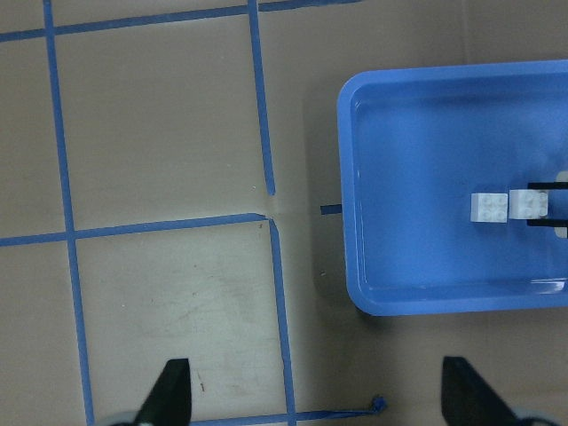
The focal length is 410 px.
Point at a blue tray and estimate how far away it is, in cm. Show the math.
Position in the image: (430, 137)
Endpoints: (451, 67), (463, 310)
Apparent span = √((463 - 451)² + (310 - 67)²) = 243 px
Physical span ≈ 26.3 cm
Depth = focal length · physical span / apparent span = 410 · 26.3 / 243 = 44.4 cm
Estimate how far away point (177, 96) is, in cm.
48.0
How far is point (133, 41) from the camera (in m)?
0.480
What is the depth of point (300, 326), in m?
0.484
